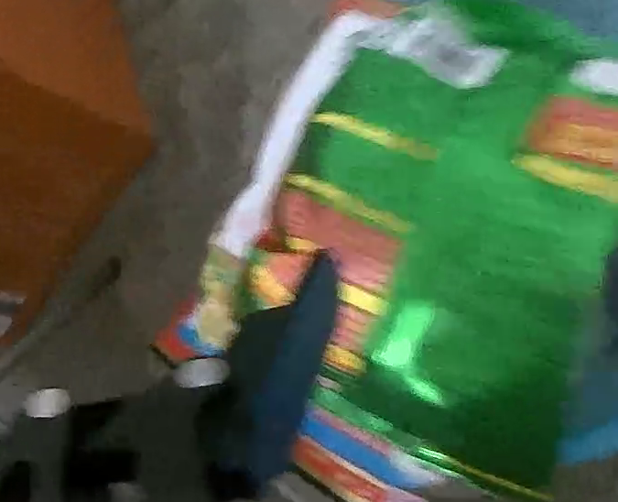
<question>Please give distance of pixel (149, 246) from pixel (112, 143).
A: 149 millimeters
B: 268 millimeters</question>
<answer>A</answer>
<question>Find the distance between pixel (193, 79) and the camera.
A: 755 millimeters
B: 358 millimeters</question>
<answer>A</answer>
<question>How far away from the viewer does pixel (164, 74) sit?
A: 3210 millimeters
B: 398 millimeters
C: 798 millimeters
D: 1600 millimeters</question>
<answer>C</answer>
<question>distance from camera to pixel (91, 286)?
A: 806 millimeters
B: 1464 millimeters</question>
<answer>A</answer>
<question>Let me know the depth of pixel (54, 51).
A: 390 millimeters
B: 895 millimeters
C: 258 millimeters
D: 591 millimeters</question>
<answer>D</answer>
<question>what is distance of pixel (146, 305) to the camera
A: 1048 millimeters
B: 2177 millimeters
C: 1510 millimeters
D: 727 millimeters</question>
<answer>D</answer>
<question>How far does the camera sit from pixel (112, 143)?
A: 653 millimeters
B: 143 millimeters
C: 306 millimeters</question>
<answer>A</answer>
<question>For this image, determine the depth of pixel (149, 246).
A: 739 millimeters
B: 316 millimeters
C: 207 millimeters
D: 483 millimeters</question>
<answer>A</answer>
